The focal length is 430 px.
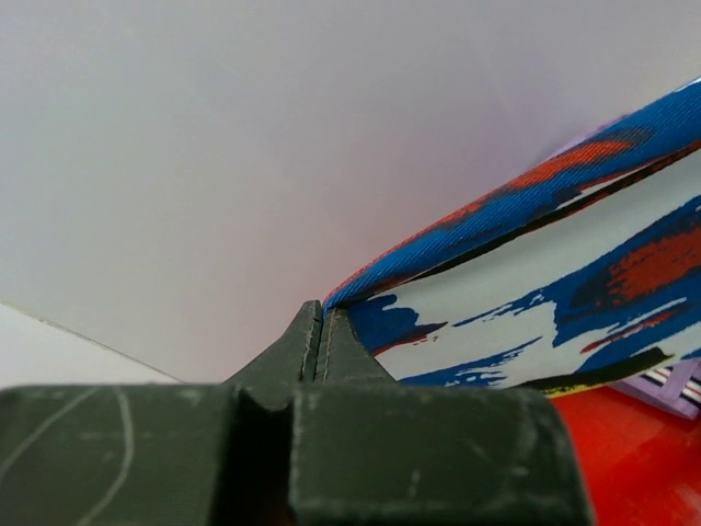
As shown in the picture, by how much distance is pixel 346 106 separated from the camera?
0.318 meters

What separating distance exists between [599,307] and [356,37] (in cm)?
23.3

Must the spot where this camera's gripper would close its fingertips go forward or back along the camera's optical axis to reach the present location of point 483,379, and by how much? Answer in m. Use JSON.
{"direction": "forward", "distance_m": 0.049}

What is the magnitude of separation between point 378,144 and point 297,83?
83mm

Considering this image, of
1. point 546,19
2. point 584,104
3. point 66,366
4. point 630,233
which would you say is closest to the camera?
point 630,233

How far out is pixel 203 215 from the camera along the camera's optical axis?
0.312 metres

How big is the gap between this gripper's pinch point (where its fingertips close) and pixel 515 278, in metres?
0.071

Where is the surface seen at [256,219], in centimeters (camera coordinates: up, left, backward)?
(3.7, 6.6, -33.3)

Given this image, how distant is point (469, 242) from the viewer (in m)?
0.130

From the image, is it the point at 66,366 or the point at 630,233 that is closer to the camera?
the point at 630,233

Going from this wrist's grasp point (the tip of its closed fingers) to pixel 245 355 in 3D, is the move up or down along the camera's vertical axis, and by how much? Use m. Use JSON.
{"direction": "down", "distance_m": 0.064}

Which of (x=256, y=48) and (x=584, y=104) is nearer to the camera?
(x=256, y=48)

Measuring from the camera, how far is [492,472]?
30mm

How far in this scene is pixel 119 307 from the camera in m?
0.318

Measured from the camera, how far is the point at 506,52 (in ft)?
1.147

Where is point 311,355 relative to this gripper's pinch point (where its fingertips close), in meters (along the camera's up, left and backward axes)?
(-0.003, 0.002, 0.052)

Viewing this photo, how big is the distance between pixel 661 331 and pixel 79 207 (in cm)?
33.1

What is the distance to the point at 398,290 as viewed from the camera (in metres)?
0.146

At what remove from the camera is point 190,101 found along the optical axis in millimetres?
272

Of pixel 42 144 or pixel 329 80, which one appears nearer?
pixel 42 144

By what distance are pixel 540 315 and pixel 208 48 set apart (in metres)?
0.240

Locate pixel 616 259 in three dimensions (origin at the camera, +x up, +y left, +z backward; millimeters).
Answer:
(3, -104, -161)

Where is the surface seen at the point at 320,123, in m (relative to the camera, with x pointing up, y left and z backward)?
(0.106, 0.016, -0.316)

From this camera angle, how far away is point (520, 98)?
37.9 cm

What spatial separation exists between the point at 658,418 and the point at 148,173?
0.434 m

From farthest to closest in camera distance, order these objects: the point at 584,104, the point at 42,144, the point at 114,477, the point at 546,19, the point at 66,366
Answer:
the point at 584,104 → the point at 546,19 → the point at 66,366 → the point at 42,144 → the point at 114,477

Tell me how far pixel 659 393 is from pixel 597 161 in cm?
30.7
